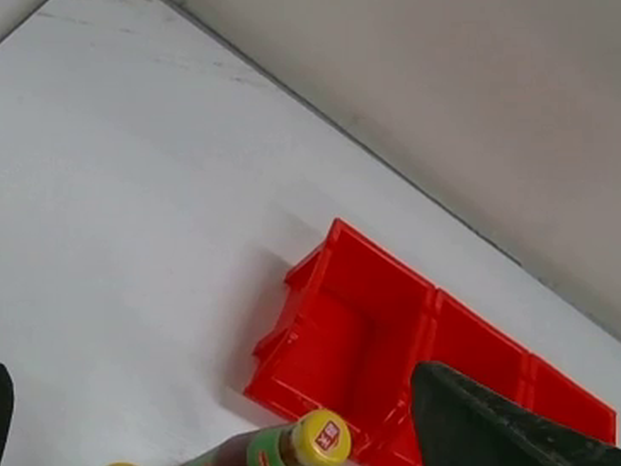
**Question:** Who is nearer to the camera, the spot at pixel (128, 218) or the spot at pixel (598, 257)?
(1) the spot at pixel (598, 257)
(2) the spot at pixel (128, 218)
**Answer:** 2

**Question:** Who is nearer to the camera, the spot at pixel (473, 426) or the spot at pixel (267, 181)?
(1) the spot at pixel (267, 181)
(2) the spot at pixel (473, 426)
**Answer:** 2

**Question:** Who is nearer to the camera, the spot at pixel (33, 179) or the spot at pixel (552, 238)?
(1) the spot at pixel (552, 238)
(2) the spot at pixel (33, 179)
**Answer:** 2

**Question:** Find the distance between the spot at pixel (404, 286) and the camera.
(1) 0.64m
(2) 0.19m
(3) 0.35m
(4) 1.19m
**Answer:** 1

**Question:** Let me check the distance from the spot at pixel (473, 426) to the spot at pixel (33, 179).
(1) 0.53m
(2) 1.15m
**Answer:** 1

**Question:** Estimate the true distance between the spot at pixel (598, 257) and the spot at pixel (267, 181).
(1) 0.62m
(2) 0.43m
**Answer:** 2

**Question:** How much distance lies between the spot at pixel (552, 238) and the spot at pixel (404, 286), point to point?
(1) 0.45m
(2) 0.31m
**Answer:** 2

